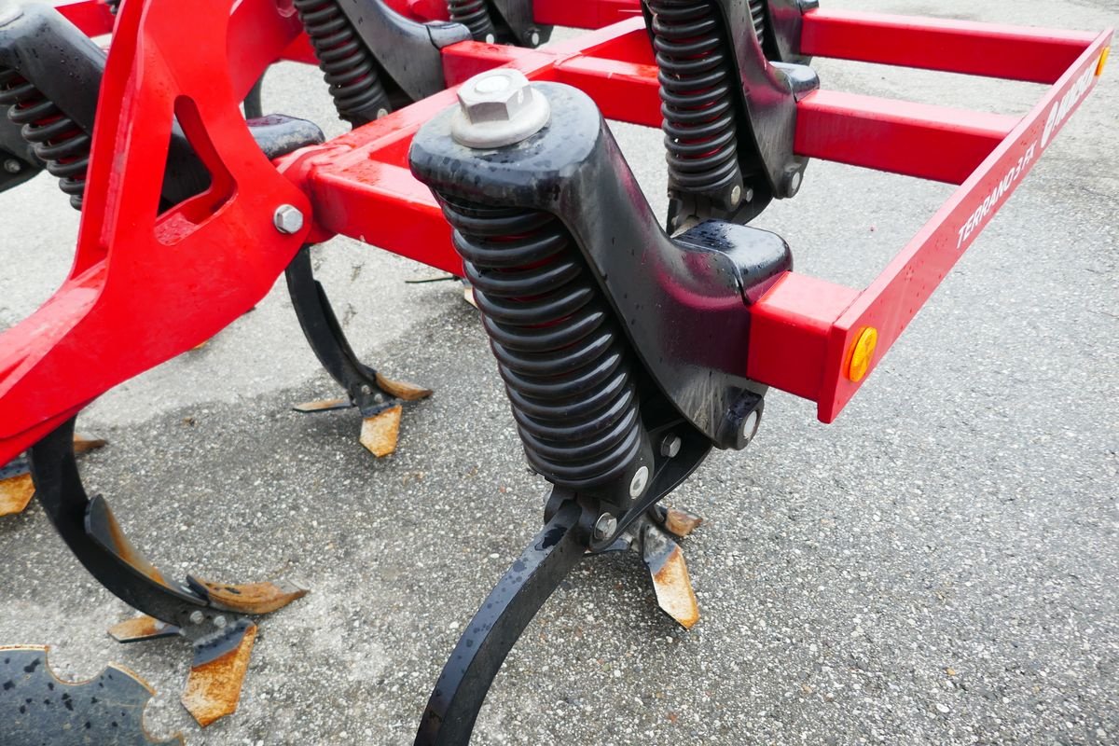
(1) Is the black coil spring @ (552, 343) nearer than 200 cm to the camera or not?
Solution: Yes
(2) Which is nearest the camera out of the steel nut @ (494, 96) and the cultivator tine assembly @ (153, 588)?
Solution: steel nut
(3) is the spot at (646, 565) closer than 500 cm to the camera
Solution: Yes
